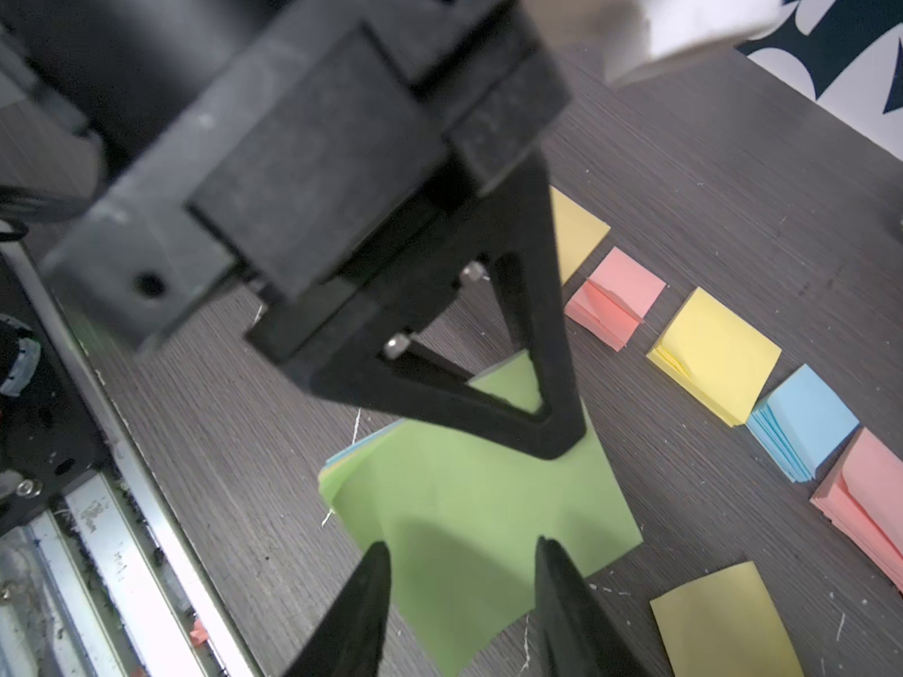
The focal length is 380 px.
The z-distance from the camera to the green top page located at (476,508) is 0.112 metres.
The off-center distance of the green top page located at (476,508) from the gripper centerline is 0.001 metres to the right.
